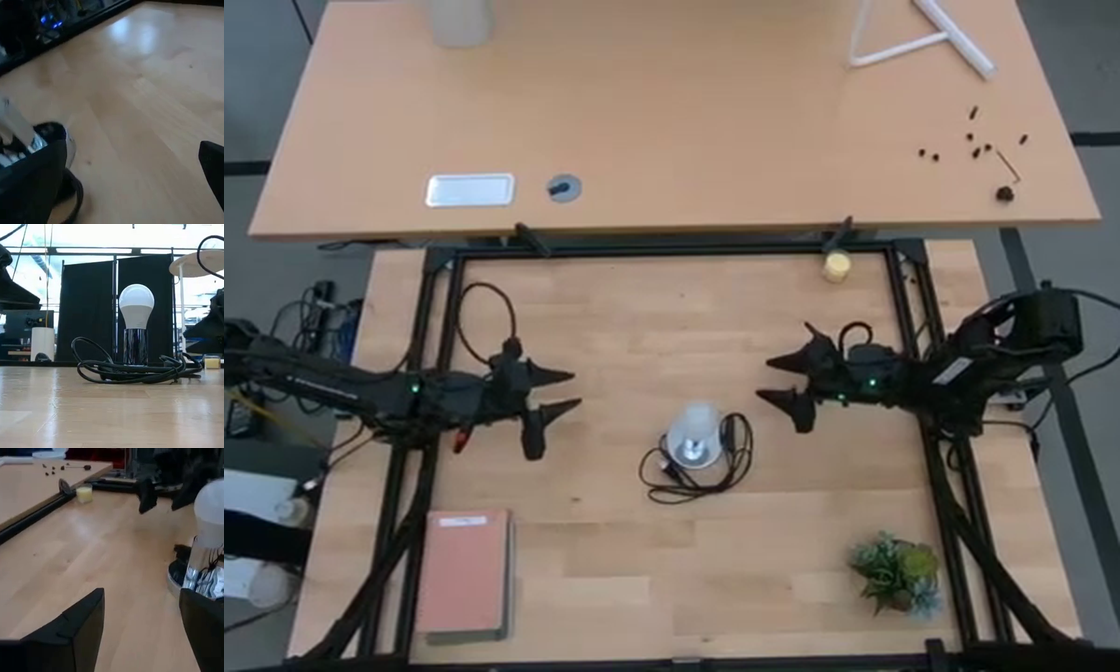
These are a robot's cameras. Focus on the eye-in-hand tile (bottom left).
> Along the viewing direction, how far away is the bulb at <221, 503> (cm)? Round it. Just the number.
24
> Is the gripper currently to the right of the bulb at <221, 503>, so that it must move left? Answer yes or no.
no
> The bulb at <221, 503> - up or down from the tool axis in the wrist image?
up
